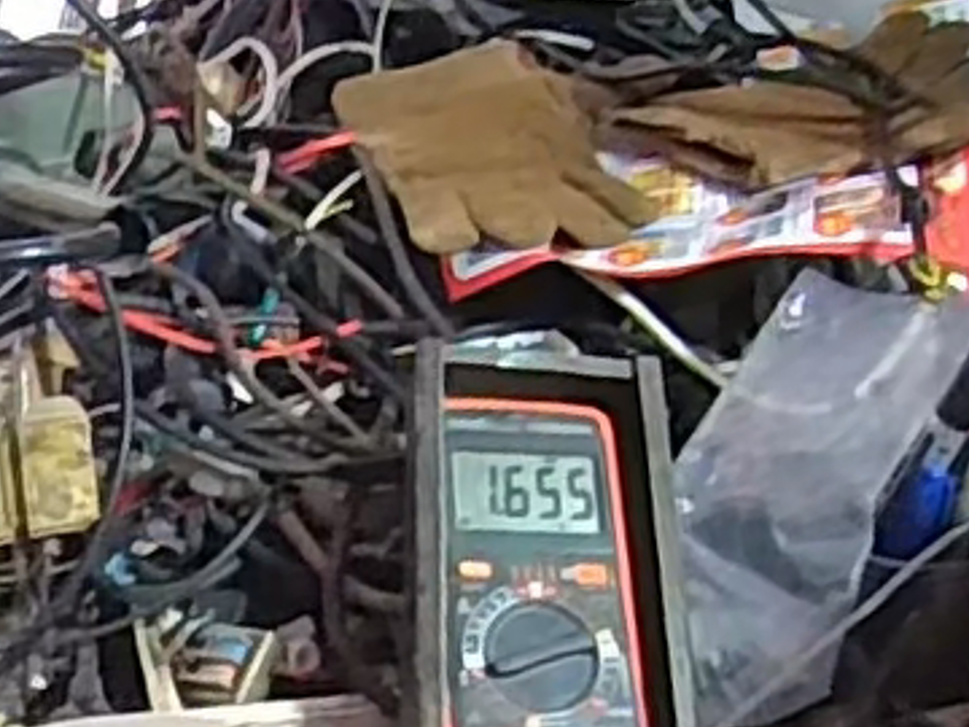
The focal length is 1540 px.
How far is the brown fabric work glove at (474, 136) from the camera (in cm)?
92.8
